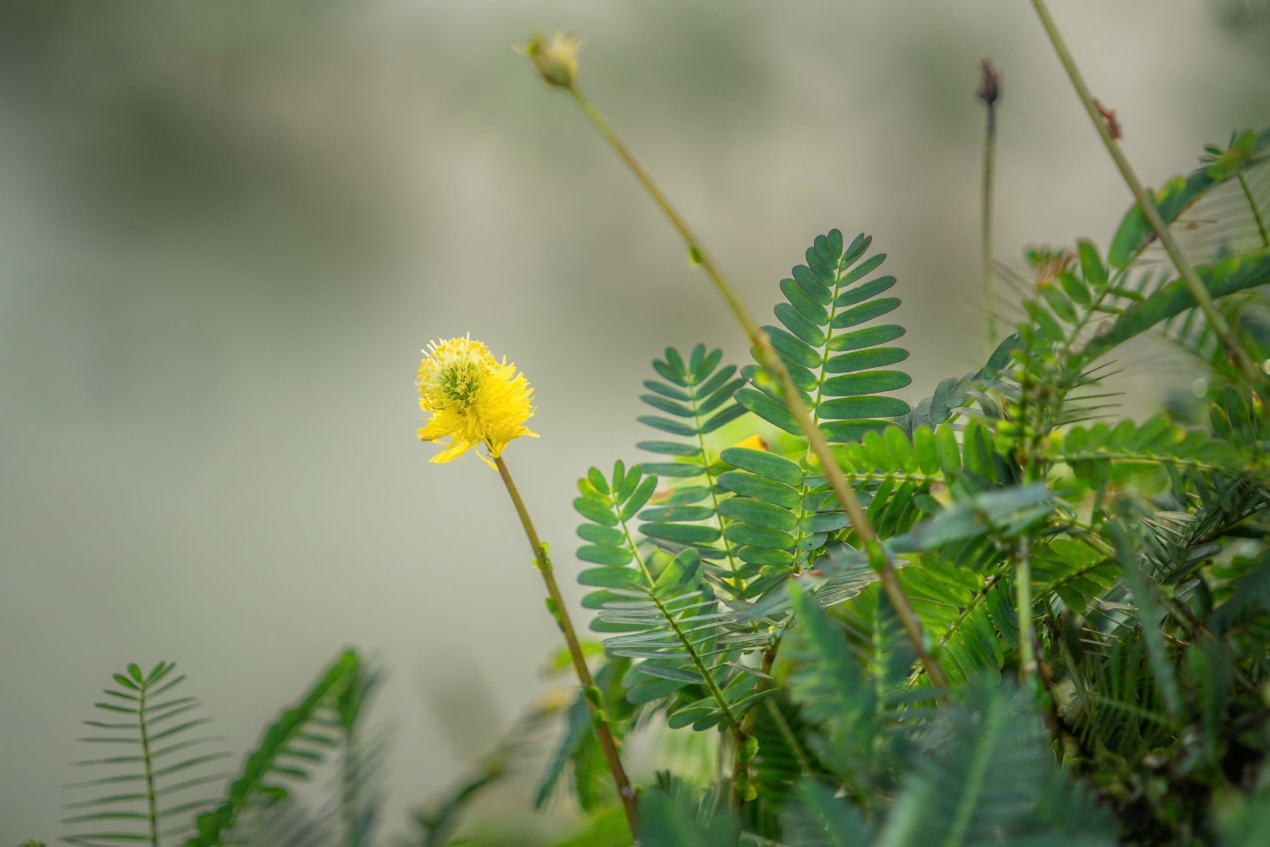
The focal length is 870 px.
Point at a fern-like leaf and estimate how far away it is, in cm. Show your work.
Position in the image: (690, 456)
Edge pixels: (692, 349), (718, 588)
Size in pixels = √((718 - 692)² + (588 - 349)²) = 240 px
True size ≈ 4.6 cm
Distance = focal length · true size / size in pixels = 870 · 4.6 / 240 = 16.7 cm
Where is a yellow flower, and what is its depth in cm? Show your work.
Position in the image: (471, 399)
Edge pixels: (429, 343), (506, 446)
Size in pixels = √((506 - 429)² + (446 - 343)²) = 129 px
True size ≈ 2.2 cm
Distance = focal length · true size / size in pixels = 870 · 2.2 / 129 = 14.8 cm
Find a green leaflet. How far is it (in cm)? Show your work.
Position in the image: (660, 604)
Edge pixels: (595, 470), (716, 724)
Size in pixels = √((716 - 595)² + (724 - 470)²) = 281 px
True size ≈ 4.9 cm
Distance = focal length · true size / size in pixels = 870 · 4.9 / 281 = 15.2 cm
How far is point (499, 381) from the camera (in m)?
0.152
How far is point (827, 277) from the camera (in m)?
0.160
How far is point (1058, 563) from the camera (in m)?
0.144
